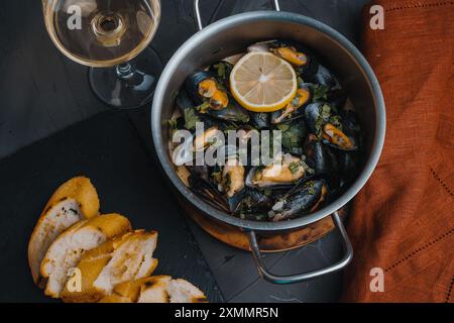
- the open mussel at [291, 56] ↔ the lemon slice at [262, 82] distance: 3.7 cm.
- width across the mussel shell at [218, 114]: 2.7 cm.
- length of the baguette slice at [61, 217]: 9.2 cm.
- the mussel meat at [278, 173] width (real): 2.5 cm.
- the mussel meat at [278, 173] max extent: 5.5 cm.
